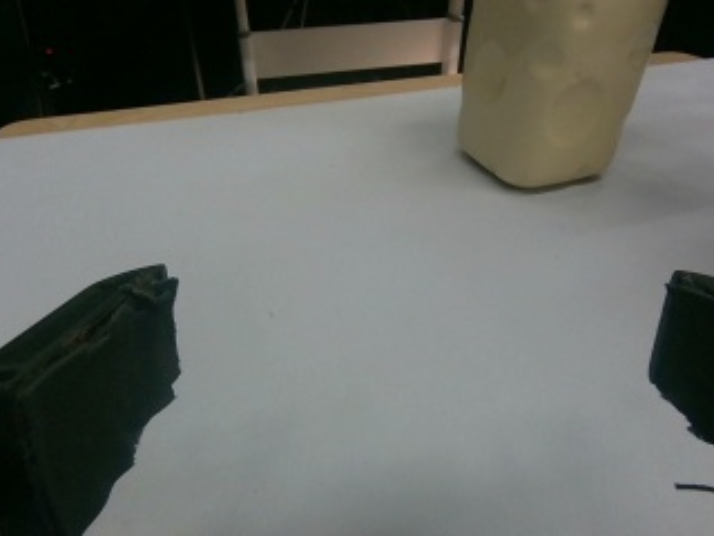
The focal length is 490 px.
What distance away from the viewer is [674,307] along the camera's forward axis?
0.266ft

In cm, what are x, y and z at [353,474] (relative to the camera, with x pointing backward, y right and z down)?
(-15.5, -0.1, 6.6)

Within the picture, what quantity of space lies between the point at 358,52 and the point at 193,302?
1.71 metres

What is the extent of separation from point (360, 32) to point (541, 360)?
1733 millimetres

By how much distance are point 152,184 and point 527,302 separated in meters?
0.23

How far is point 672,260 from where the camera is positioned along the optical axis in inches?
9.55

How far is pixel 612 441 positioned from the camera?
16.3 centimetres

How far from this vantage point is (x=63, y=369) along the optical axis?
61 mm

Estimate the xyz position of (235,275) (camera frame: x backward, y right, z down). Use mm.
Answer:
(-235, -58, 4)

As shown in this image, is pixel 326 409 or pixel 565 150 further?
pixel 565 150

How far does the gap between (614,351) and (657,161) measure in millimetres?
204

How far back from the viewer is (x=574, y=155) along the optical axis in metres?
0.28

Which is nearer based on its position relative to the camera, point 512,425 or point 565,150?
point 512,425

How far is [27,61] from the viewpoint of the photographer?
1114 millimetres

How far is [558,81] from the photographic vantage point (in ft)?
0.82

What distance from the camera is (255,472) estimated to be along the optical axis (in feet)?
0.51

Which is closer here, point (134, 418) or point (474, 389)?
point (134, 418)

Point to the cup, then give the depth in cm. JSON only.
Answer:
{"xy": [554, 90], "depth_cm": 25.3}
